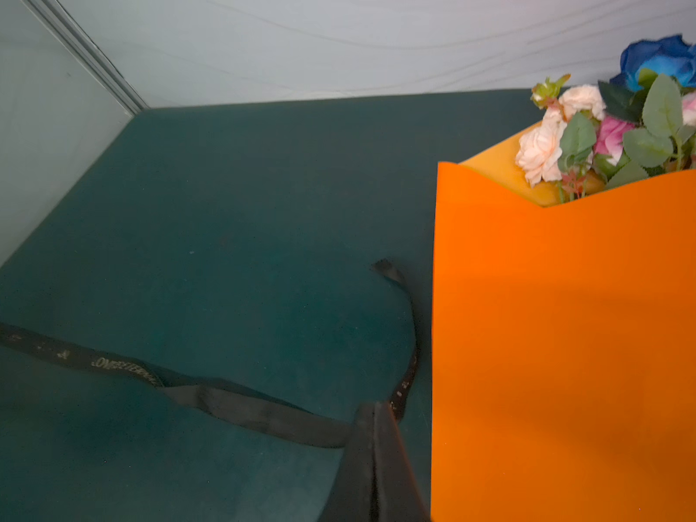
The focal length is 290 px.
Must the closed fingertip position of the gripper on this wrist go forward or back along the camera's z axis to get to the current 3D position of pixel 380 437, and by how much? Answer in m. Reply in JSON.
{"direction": "back", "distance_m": 0.019}

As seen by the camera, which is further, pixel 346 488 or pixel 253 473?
pixel 253 473

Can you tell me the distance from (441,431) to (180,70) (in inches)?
28.92

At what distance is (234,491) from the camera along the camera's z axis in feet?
0.875

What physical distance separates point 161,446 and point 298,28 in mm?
552

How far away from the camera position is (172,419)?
31.3 cm

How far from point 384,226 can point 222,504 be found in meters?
0.297

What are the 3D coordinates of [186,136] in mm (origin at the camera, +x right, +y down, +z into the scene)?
(-308, -225, 581)

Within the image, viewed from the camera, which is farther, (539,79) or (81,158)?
(81,158)

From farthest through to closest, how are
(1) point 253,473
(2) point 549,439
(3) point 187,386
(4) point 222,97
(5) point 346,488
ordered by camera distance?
(4) point 222,97 > (3) point 187,386 > (1) point 253,473 > (2) point 549,439 > (5) point 346,488

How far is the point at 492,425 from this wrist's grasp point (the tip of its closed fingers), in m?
0.186

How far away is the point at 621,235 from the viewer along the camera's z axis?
0.247m

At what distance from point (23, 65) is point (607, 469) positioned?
94.5cm

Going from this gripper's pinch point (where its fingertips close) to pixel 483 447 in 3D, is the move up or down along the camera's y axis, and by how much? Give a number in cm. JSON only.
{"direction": "down", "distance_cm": 8.7}

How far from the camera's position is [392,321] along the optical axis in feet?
0.984

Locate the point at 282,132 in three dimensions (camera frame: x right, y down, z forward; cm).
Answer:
(-11.0, -20.8, 50.9)

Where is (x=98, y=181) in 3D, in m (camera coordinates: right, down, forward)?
(-0.463, -0.141, 0.578)

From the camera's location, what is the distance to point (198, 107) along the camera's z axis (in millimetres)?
634

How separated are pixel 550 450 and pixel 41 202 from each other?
0.840 metres

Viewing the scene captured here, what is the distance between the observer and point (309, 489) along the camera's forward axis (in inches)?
9.88

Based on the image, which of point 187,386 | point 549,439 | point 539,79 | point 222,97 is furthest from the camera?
point 222,97

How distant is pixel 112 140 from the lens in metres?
0.675

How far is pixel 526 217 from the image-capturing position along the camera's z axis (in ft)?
0.943

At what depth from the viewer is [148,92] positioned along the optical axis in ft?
2.217

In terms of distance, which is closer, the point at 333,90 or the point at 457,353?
the point at 457,353

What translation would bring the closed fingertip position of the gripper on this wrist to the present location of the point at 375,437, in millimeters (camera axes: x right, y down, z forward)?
(1, -5, -19)

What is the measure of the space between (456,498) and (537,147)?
32.4cm
